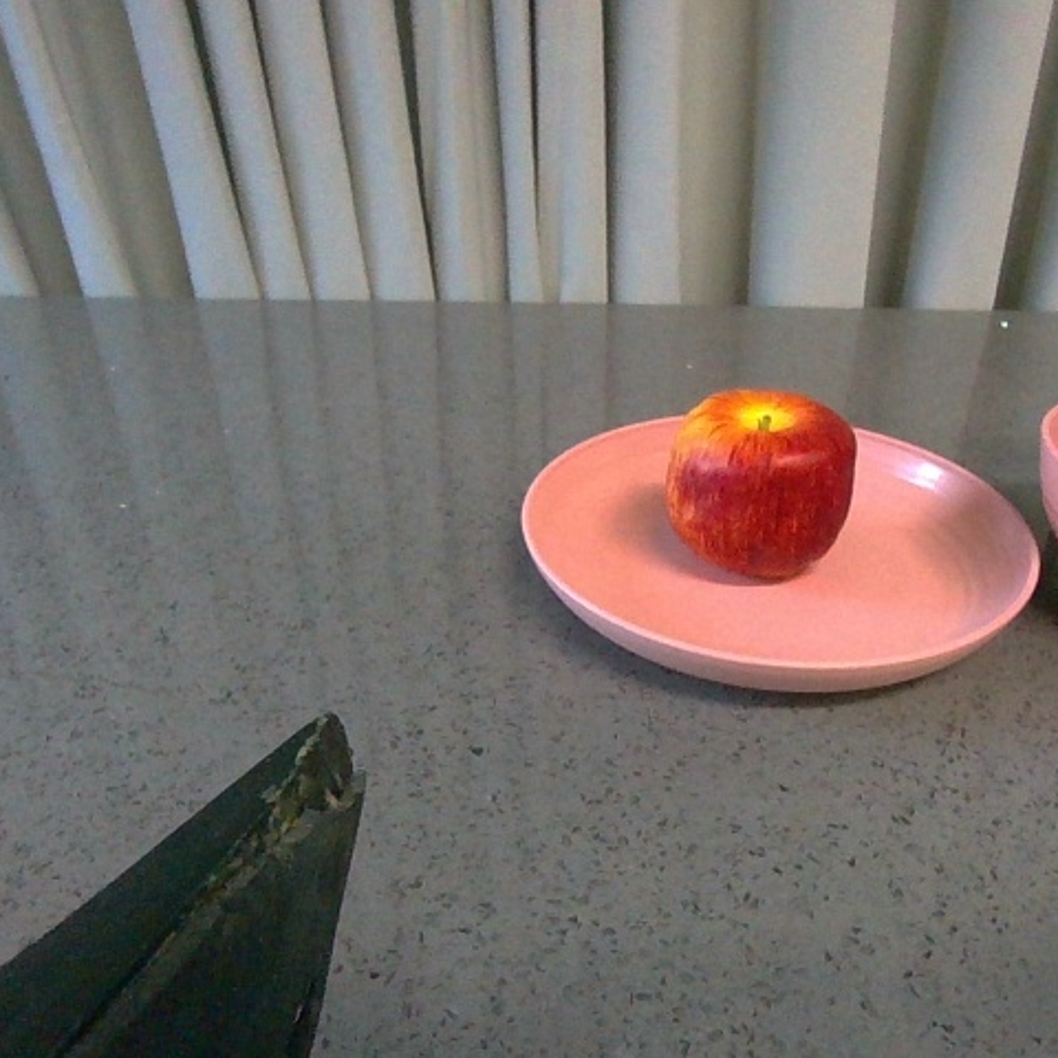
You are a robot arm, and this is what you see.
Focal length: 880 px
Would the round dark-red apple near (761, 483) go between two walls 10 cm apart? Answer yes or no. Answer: yes
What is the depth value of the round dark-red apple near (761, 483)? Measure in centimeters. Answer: approximately 30.6 cm
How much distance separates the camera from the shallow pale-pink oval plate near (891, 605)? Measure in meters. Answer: approximately 0.332 m
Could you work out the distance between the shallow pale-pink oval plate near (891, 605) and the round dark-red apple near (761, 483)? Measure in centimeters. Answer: approximately 7.4 cm
